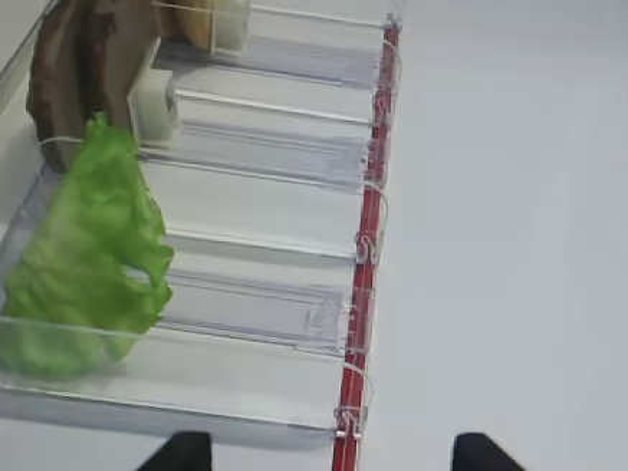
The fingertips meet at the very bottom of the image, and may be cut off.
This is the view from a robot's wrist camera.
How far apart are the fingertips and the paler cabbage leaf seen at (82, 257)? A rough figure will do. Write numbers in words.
eight inches
